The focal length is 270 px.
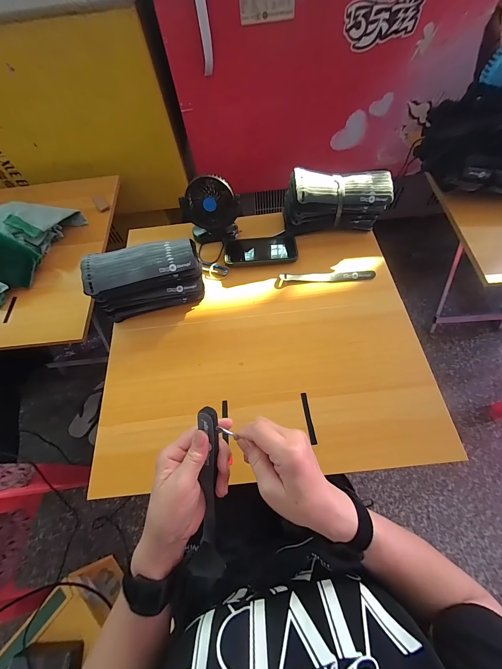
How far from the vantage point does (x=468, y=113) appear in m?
0.61

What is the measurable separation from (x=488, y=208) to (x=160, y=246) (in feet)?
3.15

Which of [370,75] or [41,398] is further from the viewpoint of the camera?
[41,398]

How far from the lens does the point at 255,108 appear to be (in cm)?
79.6

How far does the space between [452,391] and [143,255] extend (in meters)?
1.12

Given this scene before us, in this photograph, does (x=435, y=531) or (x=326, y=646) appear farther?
(x=435, y=531)

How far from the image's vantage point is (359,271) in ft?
1.86

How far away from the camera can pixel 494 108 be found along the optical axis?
61.2 cm

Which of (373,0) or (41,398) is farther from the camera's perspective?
(41,398)

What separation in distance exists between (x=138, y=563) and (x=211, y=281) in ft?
1.57

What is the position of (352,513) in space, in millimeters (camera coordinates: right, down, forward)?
(104, 185, 277)

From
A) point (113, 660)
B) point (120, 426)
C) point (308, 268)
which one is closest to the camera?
point (113, 660)

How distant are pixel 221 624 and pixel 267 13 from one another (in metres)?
1.10

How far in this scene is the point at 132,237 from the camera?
68.8 centimetres

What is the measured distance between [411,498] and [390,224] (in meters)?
1.14

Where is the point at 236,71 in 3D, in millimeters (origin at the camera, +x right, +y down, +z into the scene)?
(-38, -702, 715)

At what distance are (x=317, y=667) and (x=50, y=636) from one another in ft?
2.50

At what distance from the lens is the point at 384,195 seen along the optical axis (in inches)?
22.19

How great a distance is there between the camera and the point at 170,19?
62.6 centimetres

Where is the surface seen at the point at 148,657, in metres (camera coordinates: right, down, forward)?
(-0.107, 0.336, 0.280)

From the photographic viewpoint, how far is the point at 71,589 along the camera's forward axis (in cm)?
66.0

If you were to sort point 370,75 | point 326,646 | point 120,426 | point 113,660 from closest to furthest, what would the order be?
point 326,646, point 113,660, point 120,426, point 370,75

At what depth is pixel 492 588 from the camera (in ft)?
2.47
